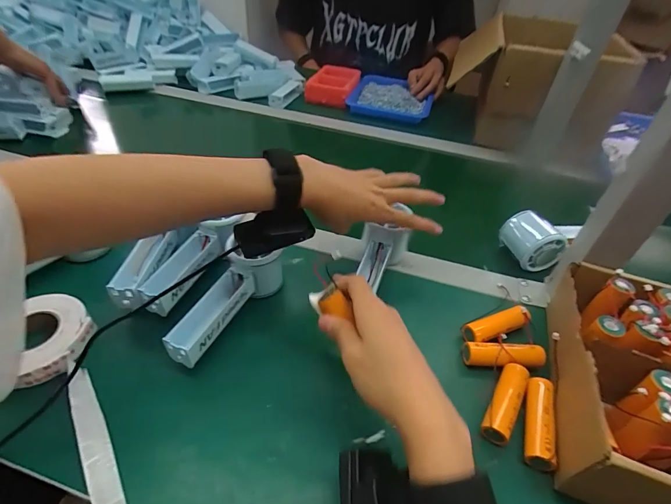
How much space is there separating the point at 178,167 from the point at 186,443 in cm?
21.9

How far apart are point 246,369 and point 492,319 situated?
25.1 centimetres

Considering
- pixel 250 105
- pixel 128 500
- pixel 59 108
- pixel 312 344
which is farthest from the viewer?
pixel 250 105

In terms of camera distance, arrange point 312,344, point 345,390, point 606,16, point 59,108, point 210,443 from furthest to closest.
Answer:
point 59,108, point 606,16, point 312,344, point 345,390, point 210,443

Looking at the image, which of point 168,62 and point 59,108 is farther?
point 168,62

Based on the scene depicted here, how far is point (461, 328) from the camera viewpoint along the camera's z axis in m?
0.38

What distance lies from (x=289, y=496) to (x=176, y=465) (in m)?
0.09

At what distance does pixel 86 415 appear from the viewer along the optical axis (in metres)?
0.29

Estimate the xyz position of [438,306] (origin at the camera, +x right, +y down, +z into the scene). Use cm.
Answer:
(11.2, 5.9, 40.2)

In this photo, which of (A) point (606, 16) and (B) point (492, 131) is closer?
(A) point (606, 16)

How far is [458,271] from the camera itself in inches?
17.79

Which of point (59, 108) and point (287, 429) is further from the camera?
point (59, 108)

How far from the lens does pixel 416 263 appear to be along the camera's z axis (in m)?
0.45

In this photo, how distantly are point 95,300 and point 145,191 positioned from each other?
19.7 cm

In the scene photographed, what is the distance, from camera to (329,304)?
0.953 feet

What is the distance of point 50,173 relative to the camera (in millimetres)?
233

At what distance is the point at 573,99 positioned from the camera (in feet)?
1.95

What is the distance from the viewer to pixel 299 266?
1.451ft

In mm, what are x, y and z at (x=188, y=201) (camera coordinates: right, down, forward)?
(-114, -40, 286)

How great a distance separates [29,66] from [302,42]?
0.80 metres

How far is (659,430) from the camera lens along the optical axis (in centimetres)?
27.2

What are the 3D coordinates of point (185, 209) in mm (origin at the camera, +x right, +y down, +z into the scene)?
(-117, -33, 287)

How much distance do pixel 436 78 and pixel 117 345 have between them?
822 mm
